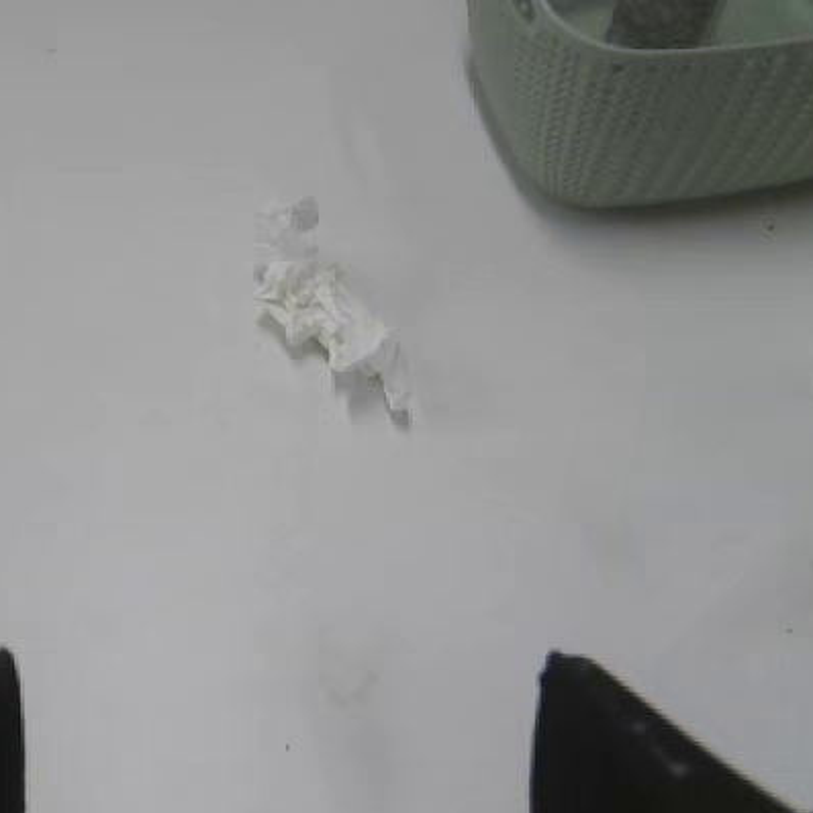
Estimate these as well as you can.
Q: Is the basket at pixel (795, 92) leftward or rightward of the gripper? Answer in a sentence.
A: With respect to the fingers, the basket at pixel (795, 92) is located on the right.
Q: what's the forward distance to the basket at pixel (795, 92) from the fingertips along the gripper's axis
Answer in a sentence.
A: The forward distance from the fingertips along the tool axis to the basket at pixel (795, 92) is 29.0 cm.
